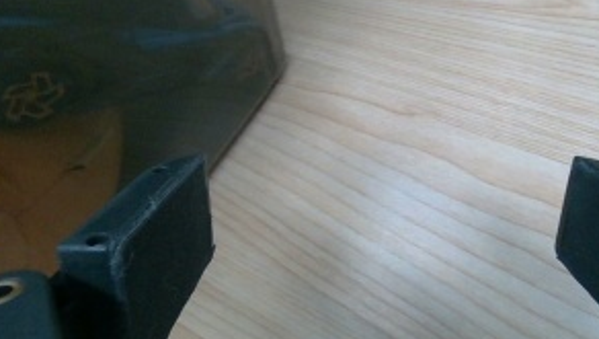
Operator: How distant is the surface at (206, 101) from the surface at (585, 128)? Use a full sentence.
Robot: Between the surface at (585, 128) and the surface at (206, 101), the distance is 148 mm.
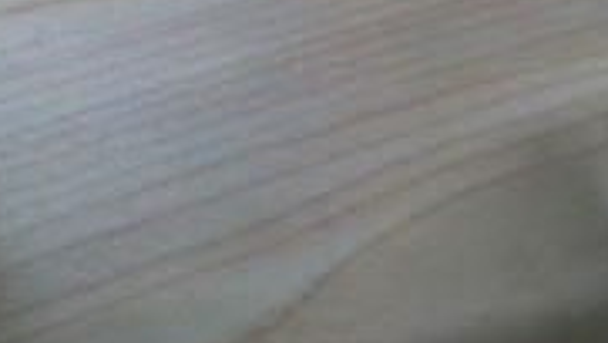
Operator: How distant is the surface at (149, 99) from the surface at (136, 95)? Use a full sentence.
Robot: Between the surface at (136, 95) and the surface at (149, 99), the distance is 2 mm.
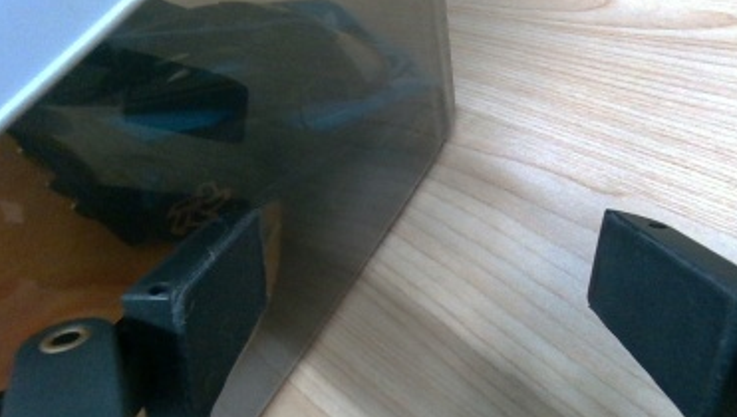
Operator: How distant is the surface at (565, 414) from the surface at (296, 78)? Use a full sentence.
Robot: Between the surface at (296, 78) and the surface at (565, 414), the distance is 118 mm.
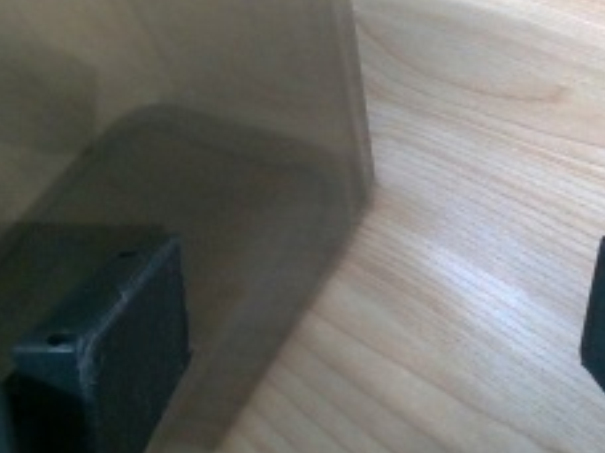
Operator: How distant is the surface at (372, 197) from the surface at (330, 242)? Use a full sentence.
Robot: Between the surface at (330, 242) and the surface at (372, 197), the distance is 21 mm.
